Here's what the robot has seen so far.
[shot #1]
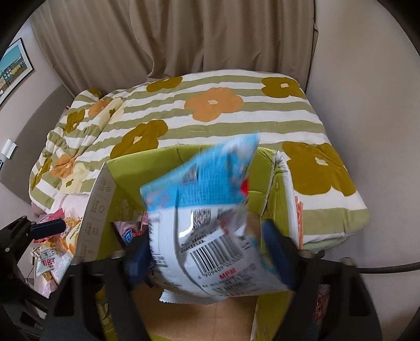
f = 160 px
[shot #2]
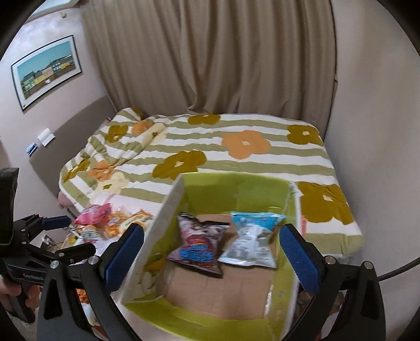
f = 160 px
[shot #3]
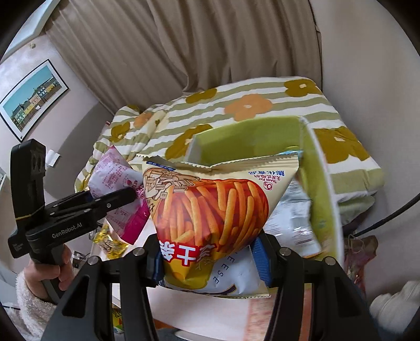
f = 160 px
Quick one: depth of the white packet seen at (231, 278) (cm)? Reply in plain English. Roughly 8.9 centimeters.
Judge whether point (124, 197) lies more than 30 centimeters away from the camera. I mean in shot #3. no
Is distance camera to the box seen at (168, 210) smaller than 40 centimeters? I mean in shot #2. yes
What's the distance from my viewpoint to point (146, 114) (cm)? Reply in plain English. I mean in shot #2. The camera is 151.5 centimeters from point (146, 114).
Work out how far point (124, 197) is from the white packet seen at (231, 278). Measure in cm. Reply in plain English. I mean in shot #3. About 12.0 centimeters, straight-line.
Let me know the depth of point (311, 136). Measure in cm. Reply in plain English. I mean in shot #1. Close to 52.2 centimeters.
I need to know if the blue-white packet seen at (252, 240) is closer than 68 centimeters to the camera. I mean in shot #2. yes
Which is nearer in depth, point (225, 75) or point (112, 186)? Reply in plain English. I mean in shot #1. Point (112, 186) is closest.
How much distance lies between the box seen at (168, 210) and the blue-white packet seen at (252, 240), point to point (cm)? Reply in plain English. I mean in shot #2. Around 18.0 centimeters.
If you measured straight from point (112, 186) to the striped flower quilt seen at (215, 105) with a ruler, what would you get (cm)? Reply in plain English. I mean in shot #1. Roughly 63.7 centimeters in a straight line.
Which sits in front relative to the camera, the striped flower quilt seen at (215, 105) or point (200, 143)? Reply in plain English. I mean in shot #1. Going with point (200, 143).
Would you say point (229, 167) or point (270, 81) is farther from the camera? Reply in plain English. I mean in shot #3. Point (270, 81) is the more distant one.
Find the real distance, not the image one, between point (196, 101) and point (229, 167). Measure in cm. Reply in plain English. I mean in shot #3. roughly 115.6 centimeters
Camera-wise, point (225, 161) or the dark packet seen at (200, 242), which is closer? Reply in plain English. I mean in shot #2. Closer: the dark packet seen at (200, 242)
